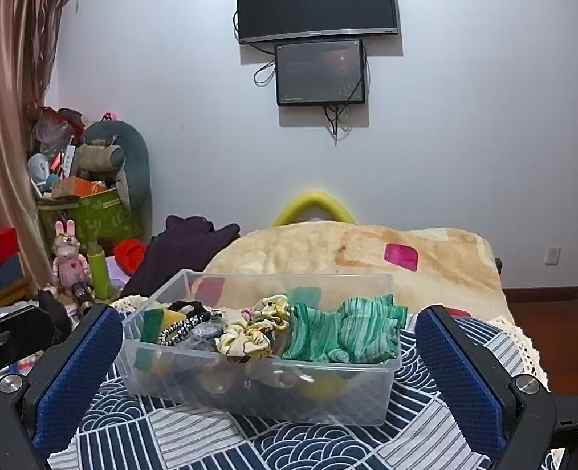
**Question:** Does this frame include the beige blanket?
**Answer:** Yes

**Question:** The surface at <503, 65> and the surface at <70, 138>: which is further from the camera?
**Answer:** The surface at <70, 138> is further.

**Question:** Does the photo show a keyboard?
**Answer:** No

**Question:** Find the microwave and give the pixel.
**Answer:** I don't see any microwave in this image.

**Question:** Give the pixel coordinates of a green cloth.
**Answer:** <342, 332>

